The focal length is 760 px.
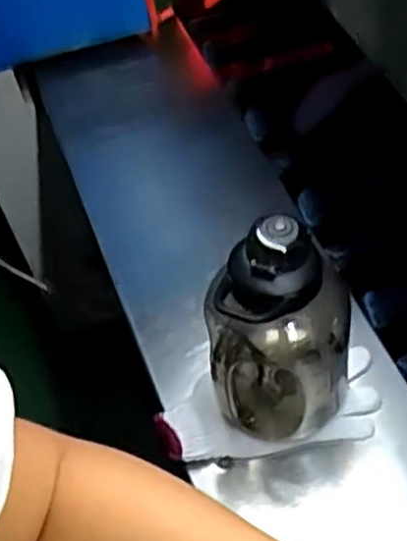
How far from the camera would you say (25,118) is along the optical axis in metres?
1.194

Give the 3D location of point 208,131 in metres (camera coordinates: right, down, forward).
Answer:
(0.010, -0.194, 1.102)

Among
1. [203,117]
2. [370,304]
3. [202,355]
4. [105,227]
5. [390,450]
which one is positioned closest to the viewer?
[390,450]

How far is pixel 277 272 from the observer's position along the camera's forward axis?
0.598 metres

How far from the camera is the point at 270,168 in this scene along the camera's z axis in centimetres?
117.0

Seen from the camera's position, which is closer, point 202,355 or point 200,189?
point 202,355

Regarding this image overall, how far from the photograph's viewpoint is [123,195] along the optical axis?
1.174m

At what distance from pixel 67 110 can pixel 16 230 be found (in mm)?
393

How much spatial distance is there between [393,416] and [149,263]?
617mm

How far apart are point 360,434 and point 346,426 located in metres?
0.015

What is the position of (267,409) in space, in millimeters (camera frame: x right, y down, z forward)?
(61, 132, 709)

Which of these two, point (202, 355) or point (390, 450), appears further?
point (202, 355)

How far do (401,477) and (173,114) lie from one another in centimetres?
60.6

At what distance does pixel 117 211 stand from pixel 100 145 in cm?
12.8

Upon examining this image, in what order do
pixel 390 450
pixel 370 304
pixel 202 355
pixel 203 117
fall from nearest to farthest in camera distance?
pixel 390 450, pixel 202 355, pixel 370 304, pixel 203 117

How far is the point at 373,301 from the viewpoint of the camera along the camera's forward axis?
2.908 feet

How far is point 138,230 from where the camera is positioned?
1.219 metres

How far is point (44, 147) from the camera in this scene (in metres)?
1.240

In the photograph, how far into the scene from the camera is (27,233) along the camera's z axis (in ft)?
4.652

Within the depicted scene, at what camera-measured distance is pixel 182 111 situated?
1096 mm

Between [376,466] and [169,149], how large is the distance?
572mm

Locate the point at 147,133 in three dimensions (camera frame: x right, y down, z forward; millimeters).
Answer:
(-74, -188, 1091)

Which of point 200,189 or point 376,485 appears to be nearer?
point 376,485
